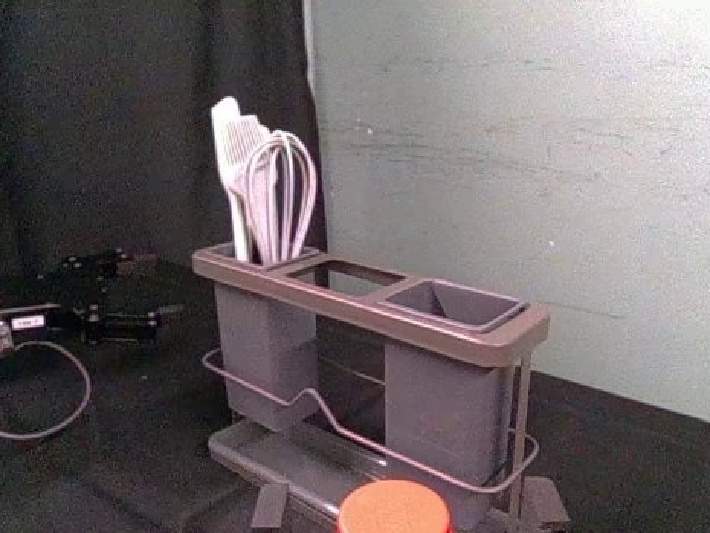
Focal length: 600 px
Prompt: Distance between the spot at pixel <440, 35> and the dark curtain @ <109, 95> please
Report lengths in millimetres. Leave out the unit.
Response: 481

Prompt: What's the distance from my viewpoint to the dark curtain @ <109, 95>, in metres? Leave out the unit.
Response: 0.872

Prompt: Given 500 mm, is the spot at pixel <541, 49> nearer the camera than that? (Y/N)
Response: N

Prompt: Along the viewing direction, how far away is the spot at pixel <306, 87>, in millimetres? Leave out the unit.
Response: 996

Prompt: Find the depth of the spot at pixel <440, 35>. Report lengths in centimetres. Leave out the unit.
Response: 85.4

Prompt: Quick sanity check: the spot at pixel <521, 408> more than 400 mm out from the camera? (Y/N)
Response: N

